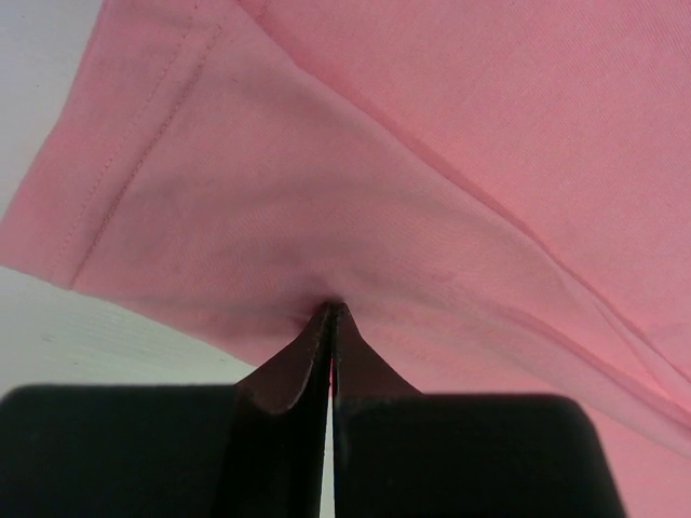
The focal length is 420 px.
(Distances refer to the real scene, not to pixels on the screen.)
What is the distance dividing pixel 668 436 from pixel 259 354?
0.616 feet

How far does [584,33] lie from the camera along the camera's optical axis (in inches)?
4.36

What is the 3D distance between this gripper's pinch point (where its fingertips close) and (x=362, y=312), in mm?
14

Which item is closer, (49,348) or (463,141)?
(463,141)

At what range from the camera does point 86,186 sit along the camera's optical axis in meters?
0.128

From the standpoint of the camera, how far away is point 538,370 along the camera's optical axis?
16.9cm

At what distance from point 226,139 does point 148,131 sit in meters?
0.022

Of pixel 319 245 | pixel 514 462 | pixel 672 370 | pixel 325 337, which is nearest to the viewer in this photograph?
pixel 514 462

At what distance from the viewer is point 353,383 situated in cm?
8.3

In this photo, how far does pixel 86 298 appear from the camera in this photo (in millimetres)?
145

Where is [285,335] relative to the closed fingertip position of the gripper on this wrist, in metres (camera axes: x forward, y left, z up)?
(0.010, 0.017, -0.003)

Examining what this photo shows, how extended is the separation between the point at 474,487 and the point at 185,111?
0.397 feet

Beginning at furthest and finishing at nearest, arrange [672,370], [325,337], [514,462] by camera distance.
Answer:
[672,370], [325,337], [514,462]

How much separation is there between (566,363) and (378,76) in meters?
0.131

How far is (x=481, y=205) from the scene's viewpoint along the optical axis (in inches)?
5.37

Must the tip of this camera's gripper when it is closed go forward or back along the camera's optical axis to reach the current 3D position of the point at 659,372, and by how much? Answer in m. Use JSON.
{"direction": "forward", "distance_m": 0.026}

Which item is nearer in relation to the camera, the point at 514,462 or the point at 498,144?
the point at 514,462

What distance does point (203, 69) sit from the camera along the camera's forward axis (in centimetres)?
11.4

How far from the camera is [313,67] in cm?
11.5

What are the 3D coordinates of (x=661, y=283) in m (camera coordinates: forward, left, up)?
(0.154, -0.114, -0.008)

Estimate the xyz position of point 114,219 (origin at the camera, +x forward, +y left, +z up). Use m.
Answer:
(0.133, 0.076, 0.014)

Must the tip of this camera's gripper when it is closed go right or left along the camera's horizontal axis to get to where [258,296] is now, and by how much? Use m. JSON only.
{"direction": "left", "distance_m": 0.025}

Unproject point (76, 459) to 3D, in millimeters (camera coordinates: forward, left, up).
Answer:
(30, 20, -14)

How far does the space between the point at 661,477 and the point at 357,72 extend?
0.243m

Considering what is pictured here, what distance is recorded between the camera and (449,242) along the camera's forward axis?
14.0cm

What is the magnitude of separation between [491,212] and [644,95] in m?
0.053

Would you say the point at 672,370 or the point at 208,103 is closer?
the point at 208,103
